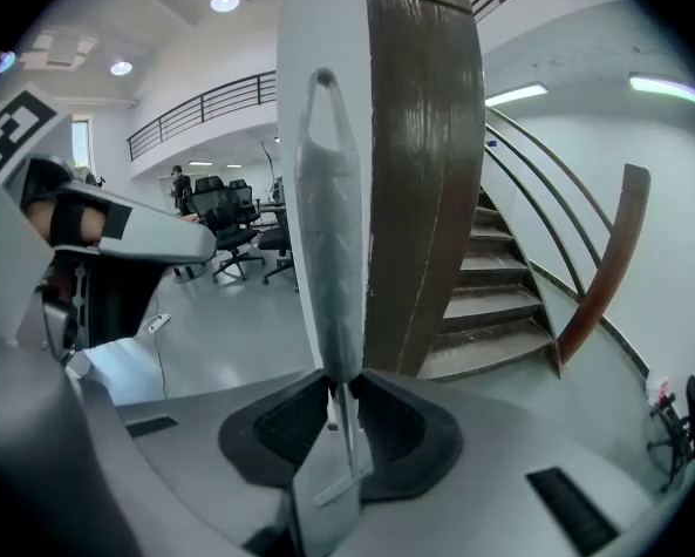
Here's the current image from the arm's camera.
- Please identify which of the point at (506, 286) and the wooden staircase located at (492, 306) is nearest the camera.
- The wooden staircase located at (492, 306).
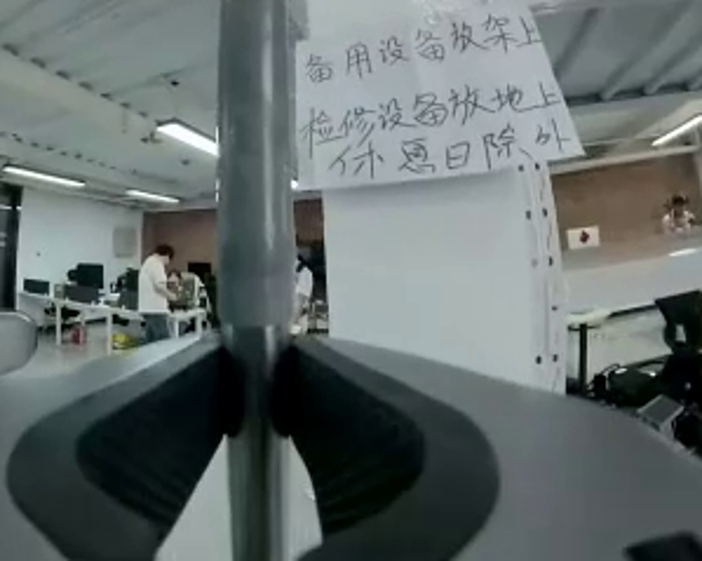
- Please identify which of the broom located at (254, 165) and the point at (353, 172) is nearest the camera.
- The broom located at (254, 165).
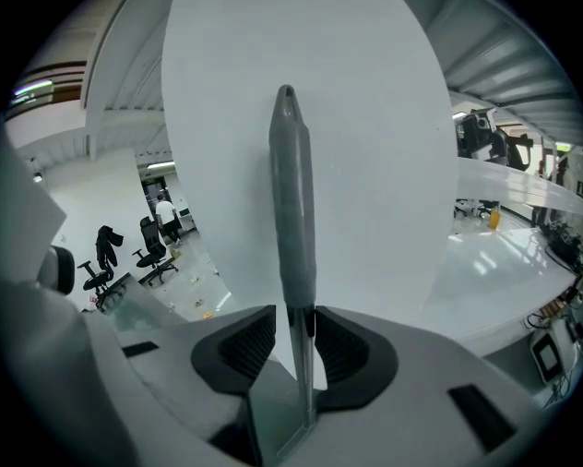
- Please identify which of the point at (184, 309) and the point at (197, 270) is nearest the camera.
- The point at (184, 309).
